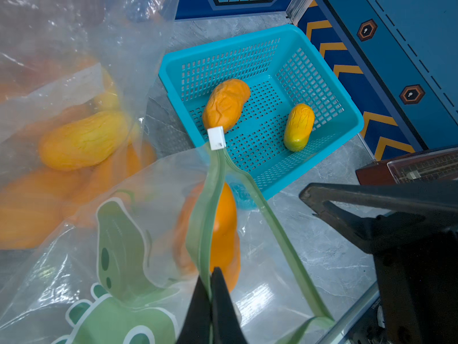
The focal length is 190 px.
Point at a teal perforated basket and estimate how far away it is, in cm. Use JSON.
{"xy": [272, 58], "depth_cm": 46.2}
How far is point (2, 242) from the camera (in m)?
0.205
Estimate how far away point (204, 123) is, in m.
0.367
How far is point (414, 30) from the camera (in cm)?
44.4
